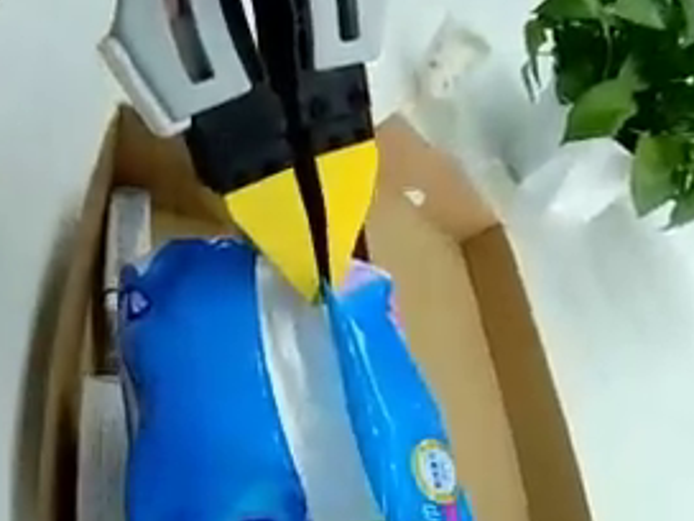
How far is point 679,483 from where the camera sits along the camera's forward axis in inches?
16.06

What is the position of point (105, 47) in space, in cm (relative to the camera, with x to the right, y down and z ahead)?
(-5.7, -4.9, 10.9)

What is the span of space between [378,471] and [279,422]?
0.091 feet

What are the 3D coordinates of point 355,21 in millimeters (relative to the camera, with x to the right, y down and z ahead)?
(1, -64, 134)

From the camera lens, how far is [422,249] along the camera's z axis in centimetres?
39.4

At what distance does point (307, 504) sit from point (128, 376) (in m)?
0.07

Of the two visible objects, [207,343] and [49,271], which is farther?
[49,271]

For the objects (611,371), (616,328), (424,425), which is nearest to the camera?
(424,425)

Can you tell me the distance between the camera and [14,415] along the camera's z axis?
0.24 metres

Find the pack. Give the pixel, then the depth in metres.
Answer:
(248, 435), 0.126 metres

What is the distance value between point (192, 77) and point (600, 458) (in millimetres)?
422

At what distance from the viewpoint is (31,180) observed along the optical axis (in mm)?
338

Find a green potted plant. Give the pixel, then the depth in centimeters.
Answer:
(662, 77), 42.4 centimeters

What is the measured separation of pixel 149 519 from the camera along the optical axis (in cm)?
11.9

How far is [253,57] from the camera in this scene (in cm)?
12.4

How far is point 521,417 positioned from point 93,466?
0.912ft

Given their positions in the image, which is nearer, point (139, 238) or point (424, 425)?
point (424, 425)

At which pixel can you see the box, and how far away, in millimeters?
(516, 384), 364 millimeters

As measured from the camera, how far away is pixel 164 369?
0.450 feet

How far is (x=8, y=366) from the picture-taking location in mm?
259
